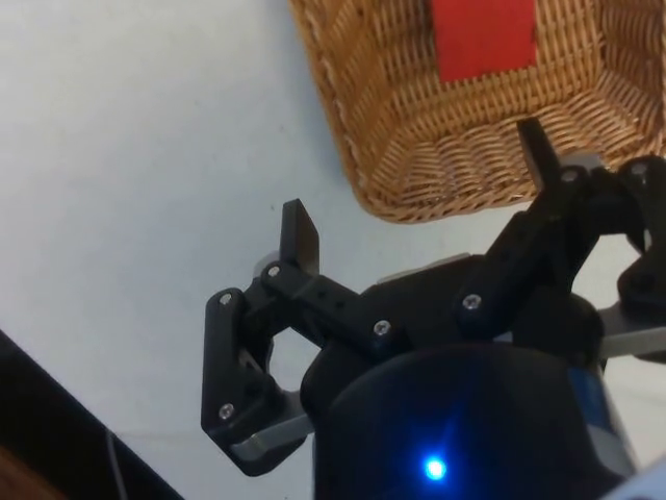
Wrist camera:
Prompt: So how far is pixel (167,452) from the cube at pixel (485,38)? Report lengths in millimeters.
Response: 588 mm

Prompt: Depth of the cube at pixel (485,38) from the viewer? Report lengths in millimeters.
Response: 316 mm

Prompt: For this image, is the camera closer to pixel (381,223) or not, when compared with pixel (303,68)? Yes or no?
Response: no

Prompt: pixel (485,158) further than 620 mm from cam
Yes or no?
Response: no

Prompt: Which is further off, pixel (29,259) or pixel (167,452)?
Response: pixel (167,452)

